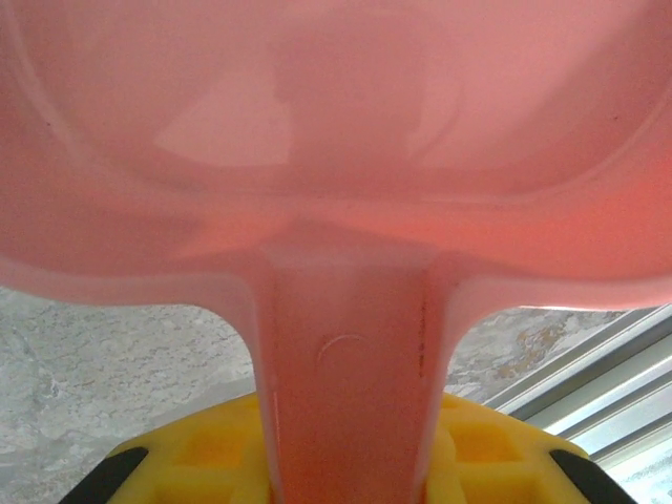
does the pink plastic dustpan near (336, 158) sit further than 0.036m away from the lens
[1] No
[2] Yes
2
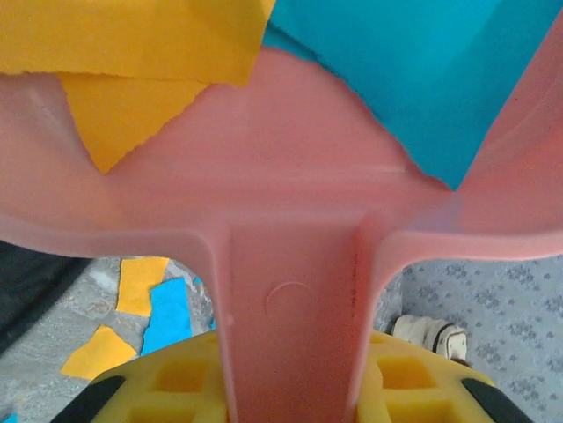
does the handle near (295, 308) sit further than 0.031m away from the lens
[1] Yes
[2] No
1
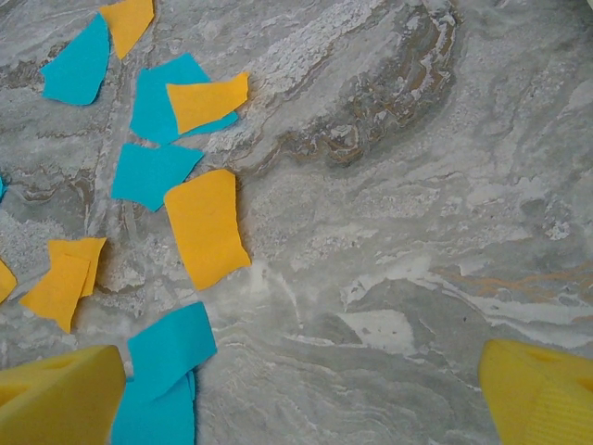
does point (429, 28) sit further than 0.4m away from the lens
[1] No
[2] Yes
1
